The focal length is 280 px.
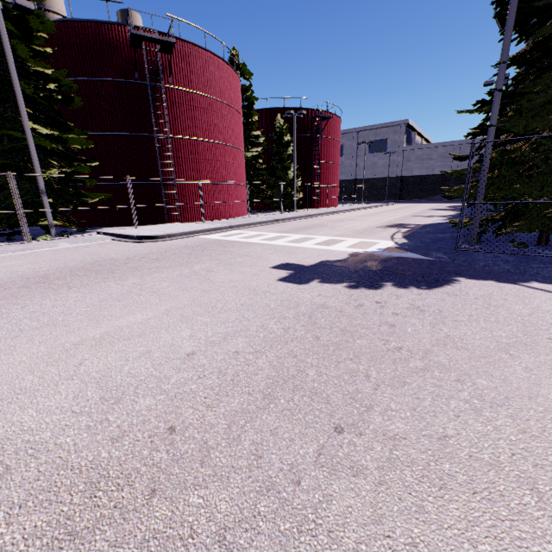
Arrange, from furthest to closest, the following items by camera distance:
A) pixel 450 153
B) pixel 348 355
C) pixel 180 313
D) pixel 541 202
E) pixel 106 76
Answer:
pixel 106 76
pixel 450 153
pixel 541 202
pixel 180 313
pixel 348 355

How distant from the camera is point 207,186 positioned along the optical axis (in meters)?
22.0

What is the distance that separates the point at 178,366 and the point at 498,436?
3.17 metres

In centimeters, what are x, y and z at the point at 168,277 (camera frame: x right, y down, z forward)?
(-276, 3, 709)

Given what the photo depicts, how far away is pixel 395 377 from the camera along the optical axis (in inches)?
118

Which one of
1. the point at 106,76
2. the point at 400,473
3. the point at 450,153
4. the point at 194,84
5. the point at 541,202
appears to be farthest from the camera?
the point at 194,84

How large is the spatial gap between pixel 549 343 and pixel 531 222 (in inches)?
283

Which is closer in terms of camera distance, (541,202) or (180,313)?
(180,313)

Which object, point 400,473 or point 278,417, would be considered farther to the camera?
point 278,417

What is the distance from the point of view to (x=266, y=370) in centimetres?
319

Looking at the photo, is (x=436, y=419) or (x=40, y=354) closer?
(x=436, y=419)

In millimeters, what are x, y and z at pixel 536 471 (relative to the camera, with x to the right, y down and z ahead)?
(1859, 1392, 1967)

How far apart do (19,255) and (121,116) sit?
12.3 m

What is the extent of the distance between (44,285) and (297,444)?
7338 mm

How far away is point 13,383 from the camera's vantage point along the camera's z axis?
308cm

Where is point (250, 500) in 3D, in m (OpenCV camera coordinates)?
(-0.17, 1.49, 1.83)

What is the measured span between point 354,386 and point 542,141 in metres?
10.1

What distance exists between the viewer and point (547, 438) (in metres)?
2.22

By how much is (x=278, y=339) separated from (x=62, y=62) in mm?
23372

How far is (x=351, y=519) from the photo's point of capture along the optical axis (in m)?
1.71

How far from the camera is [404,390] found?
9.21 ft

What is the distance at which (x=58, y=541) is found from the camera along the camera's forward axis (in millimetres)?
1638

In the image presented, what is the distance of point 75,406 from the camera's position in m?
2.71
